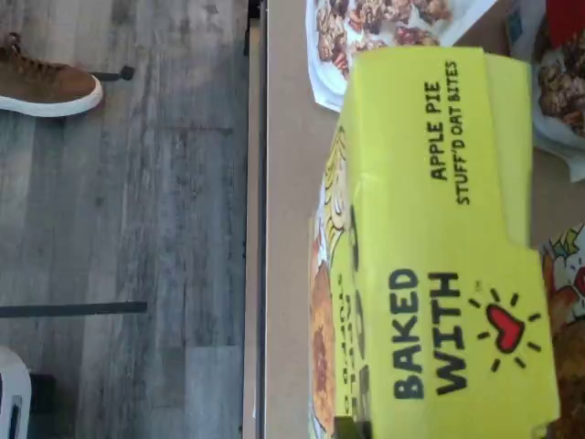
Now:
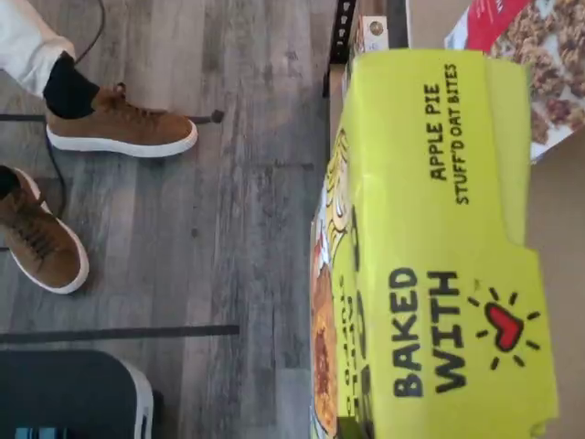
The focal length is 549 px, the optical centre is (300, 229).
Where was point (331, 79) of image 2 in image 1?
[250, 35]
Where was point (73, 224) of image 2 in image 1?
out of view
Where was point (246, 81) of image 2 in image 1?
[160, 36]
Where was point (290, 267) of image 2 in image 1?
[204, 239]
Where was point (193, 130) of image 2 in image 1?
[98, 87]
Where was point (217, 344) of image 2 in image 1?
[121, 322]
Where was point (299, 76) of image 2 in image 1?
[219, 31]
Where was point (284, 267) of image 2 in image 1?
[198, 239]
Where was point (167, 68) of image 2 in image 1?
[72, 18]
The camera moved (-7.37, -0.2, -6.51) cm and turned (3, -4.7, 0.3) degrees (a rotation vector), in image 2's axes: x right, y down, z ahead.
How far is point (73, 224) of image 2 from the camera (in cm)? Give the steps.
In image 1: out of view, so can't triangulate
Depth ≈ 111.6 cm
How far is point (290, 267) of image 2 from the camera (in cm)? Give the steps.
In image 1: (204, 239)
Lens distortion: small
With the camera's turn undone = (204, 239) rotated by (-3, 4.7, -0.3) degrees = (250, 268)
Shift in x = 250 - 290 = -40 px
Pixels from centre = 250 - 300 = -50 px
Depth = (focal length × move right - pixels from centre × move ahead) / shift = (549 × (-7.37) - (-50) × (-6.51)) / (-40) = (-4046.13 - 325.5) / (-40) = -4371.63 / (-40) = 109.3 cm
